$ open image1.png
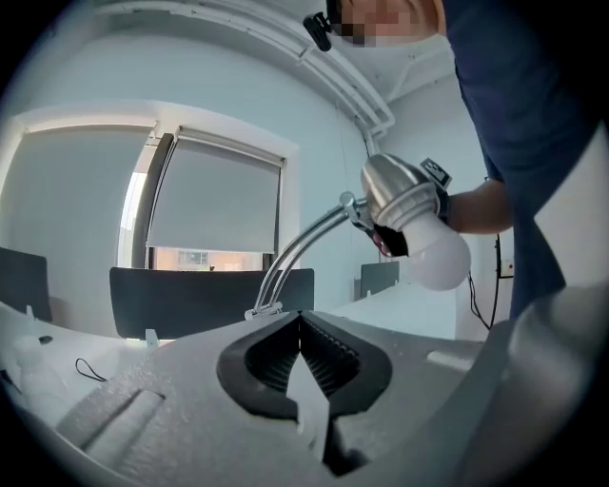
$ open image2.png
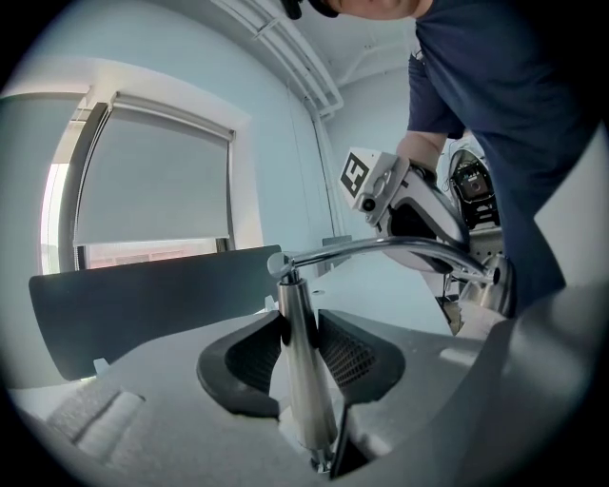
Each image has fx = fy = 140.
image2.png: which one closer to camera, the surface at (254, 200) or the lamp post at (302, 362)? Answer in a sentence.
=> The lamp post at (302, 362) is in front.
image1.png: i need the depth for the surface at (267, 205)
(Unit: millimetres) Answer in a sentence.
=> It's about 902 mm away.
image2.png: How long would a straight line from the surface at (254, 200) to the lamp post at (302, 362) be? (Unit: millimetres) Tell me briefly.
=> Close to 692 mm.
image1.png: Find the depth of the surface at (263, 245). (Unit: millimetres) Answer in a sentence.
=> The surface at (263, 245) sits about 868 mm away.
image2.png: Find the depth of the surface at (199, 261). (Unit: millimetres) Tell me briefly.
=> Close to 355 mm.
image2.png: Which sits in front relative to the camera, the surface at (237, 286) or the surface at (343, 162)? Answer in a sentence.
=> I'd say the surface at (237, 286).
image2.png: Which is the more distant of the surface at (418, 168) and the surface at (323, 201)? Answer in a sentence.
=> The surface at (323, 201) is the more distant one.
